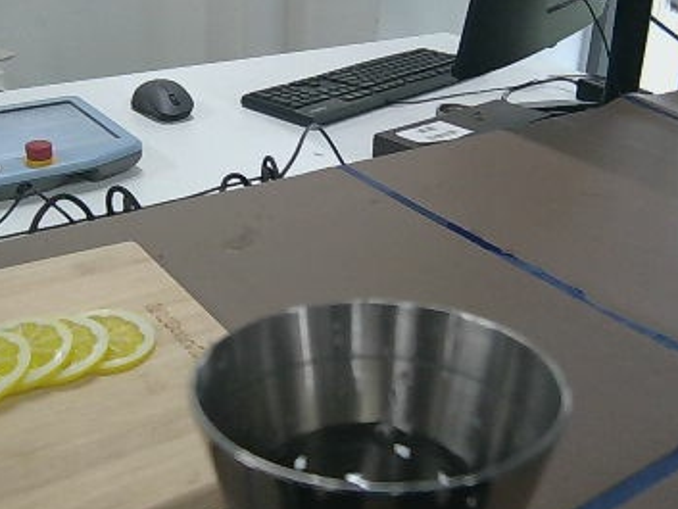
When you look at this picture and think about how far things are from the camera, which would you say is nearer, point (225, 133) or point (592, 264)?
Point (592, 264)
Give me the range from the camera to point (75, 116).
109.1 centimetres
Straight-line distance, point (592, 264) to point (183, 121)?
68.6 centimetres
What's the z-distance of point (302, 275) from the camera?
60.5 centimetres
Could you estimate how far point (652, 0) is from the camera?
106.2 centimetres
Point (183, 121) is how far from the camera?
118.1 centimetres
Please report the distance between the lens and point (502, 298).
59.2 centimetres
